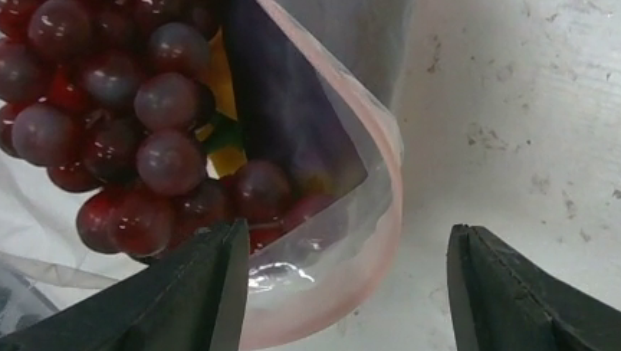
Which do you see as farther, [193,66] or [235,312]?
[193,66]

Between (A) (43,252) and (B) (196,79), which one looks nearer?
(B) (196,79)

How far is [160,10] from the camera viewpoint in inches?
8.21

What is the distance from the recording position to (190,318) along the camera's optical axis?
0.339ft

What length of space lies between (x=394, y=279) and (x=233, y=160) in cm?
12.2

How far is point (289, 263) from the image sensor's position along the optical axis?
0.180m

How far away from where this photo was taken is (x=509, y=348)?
94 millimetres

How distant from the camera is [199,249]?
121 mm

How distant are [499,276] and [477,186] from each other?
0.644 feet

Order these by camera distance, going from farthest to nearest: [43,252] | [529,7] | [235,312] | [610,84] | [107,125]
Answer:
1. [43,252]
2. [529,7]
3. [610,84]
4. [107,125]
5. [235,312]

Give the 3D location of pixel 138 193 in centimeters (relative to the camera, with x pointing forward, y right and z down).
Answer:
(19.5, -5.2, 0.5)

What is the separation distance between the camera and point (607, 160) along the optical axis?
0.258 metres

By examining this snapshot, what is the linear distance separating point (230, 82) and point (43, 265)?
1.125 ft

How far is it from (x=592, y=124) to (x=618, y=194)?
3.3 cm

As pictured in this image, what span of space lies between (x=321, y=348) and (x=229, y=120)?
0.519 ft

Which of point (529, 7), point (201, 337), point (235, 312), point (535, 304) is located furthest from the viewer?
point (529, 7)

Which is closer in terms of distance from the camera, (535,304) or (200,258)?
(535,304)

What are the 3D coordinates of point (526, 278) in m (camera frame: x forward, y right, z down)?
(0.102, 0.036, 0.017)

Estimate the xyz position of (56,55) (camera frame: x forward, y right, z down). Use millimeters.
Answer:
(197, -78, -37)

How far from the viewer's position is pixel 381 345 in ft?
1.035

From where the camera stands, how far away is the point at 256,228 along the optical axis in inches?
8.24

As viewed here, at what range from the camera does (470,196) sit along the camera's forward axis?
0.294 m

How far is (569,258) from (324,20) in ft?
0.492
